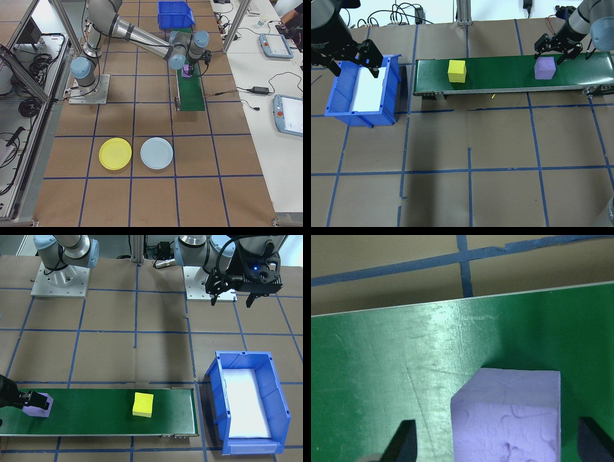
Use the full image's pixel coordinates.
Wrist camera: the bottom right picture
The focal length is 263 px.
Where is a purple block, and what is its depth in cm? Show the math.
Location: (508, 420)
Opposite edges: (451, 417), (560, 417)
Size in pixels = 560 − 451 = 109 px
Physical size ≈ 5.7 cm
Distance from the camera = focal length × physical size / size in pixels = 263 × 5.7 / 109 = 13.8 cm
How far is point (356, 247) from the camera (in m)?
0.288
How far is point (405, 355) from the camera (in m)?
0.213
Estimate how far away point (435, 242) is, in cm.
26.2
